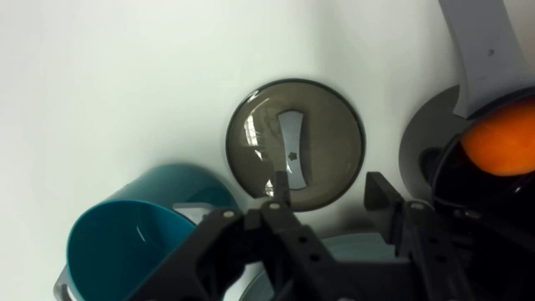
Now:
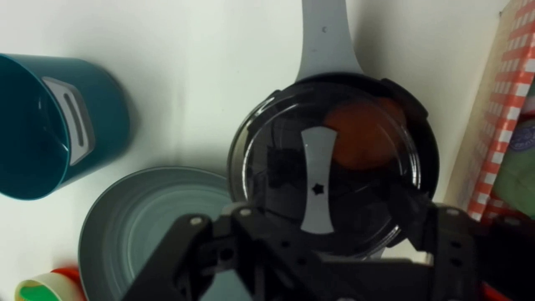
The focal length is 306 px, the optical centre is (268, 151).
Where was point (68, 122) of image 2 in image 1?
hidden
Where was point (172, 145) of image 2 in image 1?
hidden
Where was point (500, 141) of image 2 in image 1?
out of view
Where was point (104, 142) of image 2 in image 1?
hidden
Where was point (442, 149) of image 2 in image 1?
out of view
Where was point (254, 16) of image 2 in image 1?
[343, 56]
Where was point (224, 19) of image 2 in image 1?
[310, 71]
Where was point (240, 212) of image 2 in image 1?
on the gripper
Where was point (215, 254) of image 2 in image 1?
on the gripper
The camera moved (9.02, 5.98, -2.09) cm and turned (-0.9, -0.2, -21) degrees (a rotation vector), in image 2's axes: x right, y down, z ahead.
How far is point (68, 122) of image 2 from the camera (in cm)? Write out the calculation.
In image 1: hidden, so can't triangulate
Depth by eye ≈ 22.0 cm
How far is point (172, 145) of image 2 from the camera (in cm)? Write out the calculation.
In image 1: hidden, so can't triangulate
Depth by eye ≈ 29.8 cm
